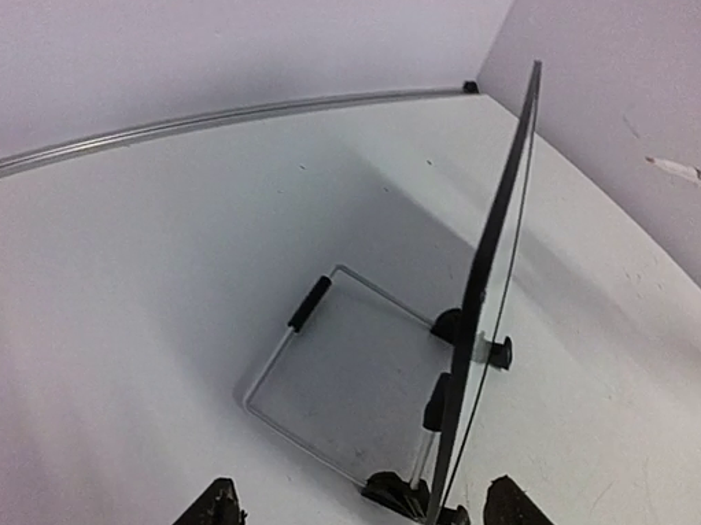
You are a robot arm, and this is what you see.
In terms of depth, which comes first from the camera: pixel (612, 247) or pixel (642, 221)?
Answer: pixel (612, 247)
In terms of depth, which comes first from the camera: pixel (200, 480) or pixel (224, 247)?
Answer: pixel (200, 480)
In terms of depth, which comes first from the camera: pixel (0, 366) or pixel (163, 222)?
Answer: pixel (0, 366)
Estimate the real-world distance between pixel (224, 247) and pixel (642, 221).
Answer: approximately 656 mm
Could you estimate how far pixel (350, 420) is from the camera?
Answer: approximately 316 mm
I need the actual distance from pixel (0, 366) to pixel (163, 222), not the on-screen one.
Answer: approximately 188 mm
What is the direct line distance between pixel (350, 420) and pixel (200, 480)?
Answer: approximately 112 mm
